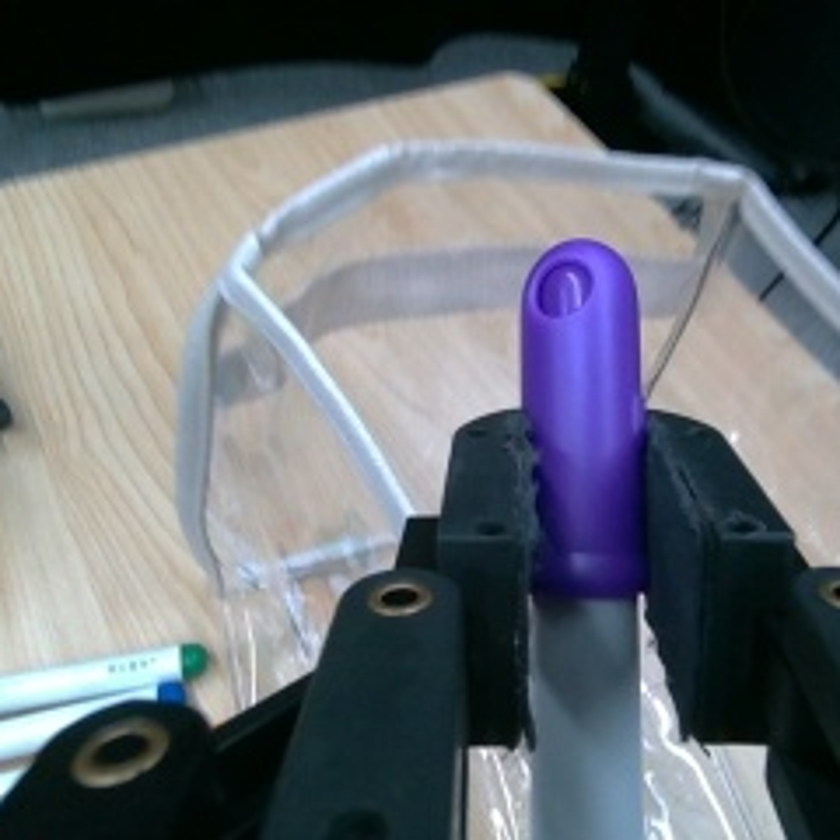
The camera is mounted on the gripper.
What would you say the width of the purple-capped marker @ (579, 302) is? 0.6 in
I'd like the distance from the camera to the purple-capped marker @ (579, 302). 4.5 in
